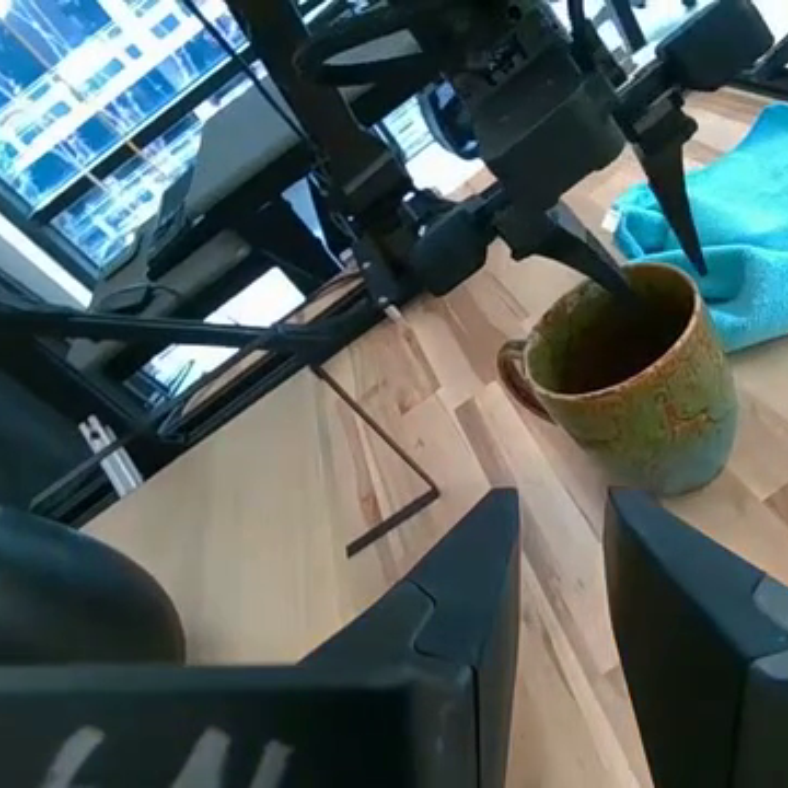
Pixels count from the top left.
If the fingers spread to 15cm, is the mug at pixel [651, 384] narrow enough for them? Reply YES or NO.
YES
Move the mug, not the camera: which way, horizontally, gets it centred in the image?
left
